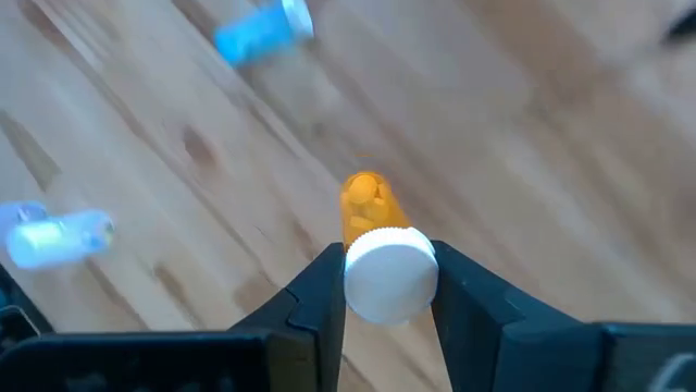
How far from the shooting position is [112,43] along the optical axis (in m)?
0.28

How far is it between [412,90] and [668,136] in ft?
0.47

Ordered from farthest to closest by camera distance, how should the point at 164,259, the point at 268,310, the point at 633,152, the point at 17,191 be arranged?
the point at 17,191
the point at 164,259
the point at 633,152
the point at 268,310

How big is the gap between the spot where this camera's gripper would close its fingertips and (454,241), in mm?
131

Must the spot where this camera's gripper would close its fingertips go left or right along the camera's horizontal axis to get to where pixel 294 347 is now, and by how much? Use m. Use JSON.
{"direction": "left", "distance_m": 0.019}

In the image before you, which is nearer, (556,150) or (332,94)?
(556,150)

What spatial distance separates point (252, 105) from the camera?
0.25 m

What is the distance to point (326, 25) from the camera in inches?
9.15

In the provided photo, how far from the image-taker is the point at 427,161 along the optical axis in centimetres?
22.6

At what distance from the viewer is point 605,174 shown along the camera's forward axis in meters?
0.20

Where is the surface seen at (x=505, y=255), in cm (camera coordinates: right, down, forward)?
(9.5, 3.7, 22.1)

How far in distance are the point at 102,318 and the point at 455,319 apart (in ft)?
1.20

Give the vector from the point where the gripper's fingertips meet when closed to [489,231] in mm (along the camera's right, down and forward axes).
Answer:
(75, 3, 113)

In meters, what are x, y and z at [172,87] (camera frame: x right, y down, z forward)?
(-0.141, -0.085, 0.270)

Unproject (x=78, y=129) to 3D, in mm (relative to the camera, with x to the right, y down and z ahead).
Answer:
(-238, -59, 301)

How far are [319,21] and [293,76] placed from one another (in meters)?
0.04

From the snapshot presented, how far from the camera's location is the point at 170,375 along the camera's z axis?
0.04m

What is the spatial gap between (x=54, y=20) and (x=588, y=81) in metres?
0.40

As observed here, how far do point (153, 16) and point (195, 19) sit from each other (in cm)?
3.7

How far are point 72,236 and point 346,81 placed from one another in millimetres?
245

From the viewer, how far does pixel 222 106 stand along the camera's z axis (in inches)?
10.27

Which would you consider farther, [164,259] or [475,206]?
[164,259]

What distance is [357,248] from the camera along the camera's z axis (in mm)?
91

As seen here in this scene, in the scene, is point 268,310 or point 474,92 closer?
point 268,310

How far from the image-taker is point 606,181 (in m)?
0.20

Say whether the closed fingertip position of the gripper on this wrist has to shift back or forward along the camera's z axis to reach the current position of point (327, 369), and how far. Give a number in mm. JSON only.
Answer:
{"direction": "back", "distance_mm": 37}

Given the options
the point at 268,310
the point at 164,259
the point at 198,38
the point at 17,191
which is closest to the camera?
the point at 268,310
